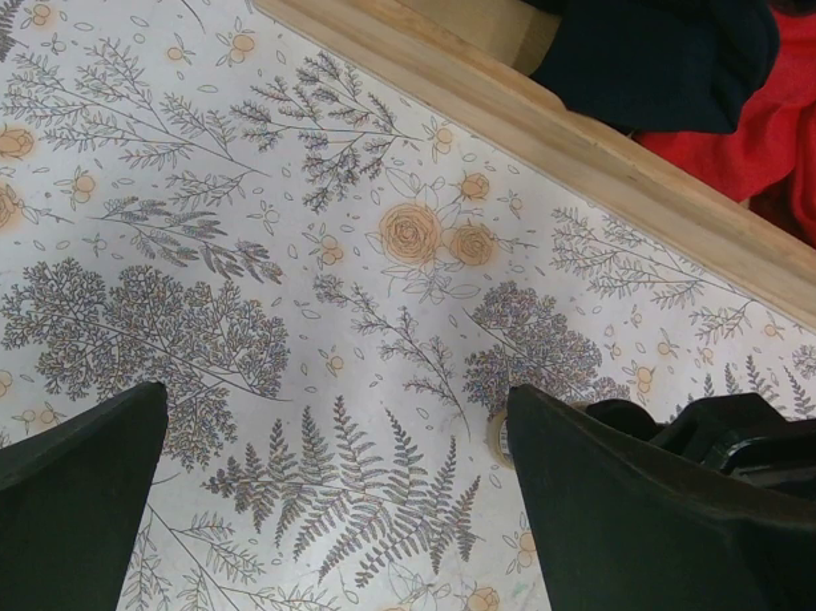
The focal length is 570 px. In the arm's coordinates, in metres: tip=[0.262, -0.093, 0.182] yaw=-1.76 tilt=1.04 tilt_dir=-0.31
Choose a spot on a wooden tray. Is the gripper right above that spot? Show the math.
Wooden tray: at (374, 32)
Spot straight below the gripper: (278, 407)
Gap right in the image ≈ 0.048 m
Gap up in the image ≈ 0.215 m
Image right, in the arm's axes = (cos(yaw), sin(yaw)) = (cos(-1.76), sin(-1.76)) = (-0.188, -0.982)
Image up, in the arm's axes = (-sin(yaw), cos(yaw)) = (0.982, -0.188)
Move = gap right × image right + gap up × image up = 0.048 × (-0.188, -0.982) + 0.215 × (0.982, -0.188) = (0.202, -0.088) m
New position = tip + move = (0.262, -0.093) + (0.202, -0.088) = (0.464, -0.181) m
Length of the move = √(0.202² + (-0.088)²) = 0.220 m
Lined up (within 0.02 m)? 0.220 ≥ 0.02, so no
